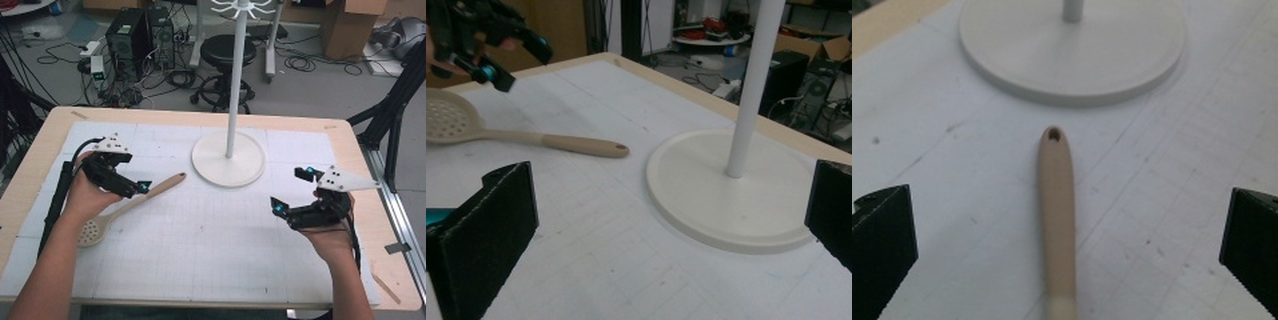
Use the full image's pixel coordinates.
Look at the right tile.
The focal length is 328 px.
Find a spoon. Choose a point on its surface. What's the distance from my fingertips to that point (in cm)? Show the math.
Where the fingertips would meet: at (1064, 200), depth ≈ 11.2 cm
Spoon: at (1058, 243), depth ≈ 18.1 cm
Forward = object depth − fingertip depth = 18.1 − 11.2 = 6.9 cm
Right of the fingertips ≈ 0.3 cm
Down from the fingertips ≈ 2.9 cm
Distance = √(forward² + right² + down²) = √(6.9² + 0.3² + 2.9²) = 7.5 cm
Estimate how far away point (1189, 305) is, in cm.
18.0
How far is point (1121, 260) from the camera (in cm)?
19.4
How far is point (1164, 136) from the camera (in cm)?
24.4
